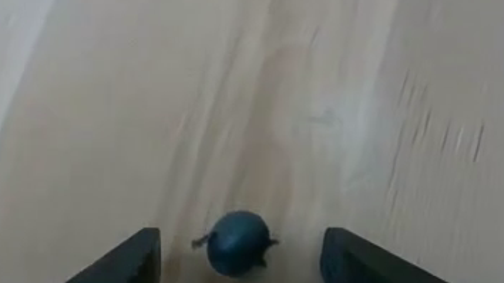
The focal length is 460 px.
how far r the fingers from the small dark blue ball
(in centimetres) 1.0
